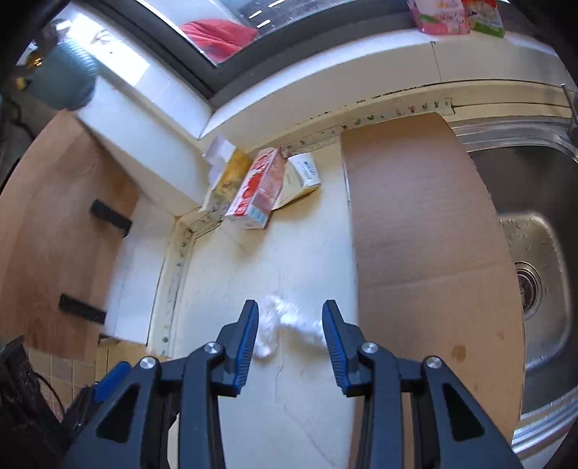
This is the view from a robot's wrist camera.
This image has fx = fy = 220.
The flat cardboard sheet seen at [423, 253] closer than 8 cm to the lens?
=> No.
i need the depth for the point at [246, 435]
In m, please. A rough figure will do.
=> 0.19 m.
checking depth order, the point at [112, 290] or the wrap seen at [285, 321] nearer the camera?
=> The wrap seen at [285, 321].
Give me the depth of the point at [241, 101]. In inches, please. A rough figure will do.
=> 13 in.
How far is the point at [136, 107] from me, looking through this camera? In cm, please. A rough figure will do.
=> 25 cm.
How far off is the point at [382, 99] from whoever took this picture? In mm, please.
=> 252 mm.
